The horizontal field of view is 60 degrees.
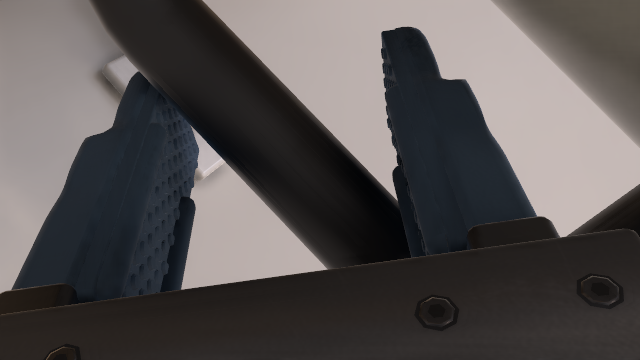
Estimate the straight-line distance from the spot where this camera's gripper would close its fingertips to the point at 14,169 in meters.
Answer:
0.186

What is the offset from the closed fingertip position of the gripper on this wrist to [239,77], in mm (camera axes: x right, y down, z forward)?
(-8, 1, -30)

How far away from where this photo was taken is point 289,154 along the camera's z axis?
0.398 feet

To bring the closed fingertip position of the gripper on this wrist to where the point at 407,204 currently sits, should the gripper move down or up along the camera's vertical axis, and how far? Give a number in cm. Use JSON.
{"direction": "down", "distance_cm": 2.9}

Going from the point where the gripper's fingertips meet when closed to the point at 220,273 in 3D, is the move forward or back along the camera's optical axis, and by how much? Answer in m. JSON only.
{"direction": "forward", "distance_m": 0.160}

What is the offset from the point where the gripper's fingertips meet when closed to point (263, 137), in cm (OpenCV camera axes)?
(-0.3, 1.4, -3.0)

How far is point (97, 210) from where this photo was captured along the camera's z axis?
0.100 m

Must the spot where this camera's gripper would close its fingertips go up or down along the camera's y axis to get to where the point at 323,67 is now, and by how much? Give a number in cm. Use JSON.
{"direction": "up", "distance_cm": 6.1}

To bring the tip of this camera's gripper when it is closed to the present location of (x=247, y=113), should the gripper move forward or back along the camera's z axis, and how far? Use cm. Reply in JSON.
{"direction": "back", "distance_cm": 3.1}

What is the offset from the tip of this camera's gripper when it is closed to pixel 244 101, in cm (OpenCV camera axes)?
(-0.7, 0.6, -3.1)

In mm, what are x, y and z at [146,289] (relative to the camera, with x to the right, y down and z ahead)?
(-33, 21, 107)

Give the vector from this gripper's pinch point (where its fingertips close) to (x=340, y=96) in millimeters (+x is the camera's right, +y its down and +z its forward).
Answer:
(25, -39, 268)

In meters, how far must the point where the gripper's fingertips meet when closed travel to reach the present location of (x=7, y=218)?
0.182

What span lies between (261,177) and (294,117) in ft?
0.050

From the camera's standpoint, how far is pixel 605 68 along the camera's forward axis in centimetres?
8.6

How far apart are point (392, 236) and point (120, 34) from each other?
0.244 feet

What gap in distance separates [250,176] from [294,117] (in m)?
0.016

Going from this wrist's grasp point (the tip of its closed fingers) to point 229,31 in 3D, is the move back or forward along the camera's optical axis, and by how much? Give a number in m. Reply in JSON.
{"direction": "back", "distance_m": 0.024}

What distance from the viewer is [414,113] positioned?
0.362 feet

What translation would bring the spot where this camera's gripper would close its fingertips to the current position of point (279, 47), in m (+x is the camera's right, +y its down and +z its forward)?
(-0.020, -0.072, 0.252)
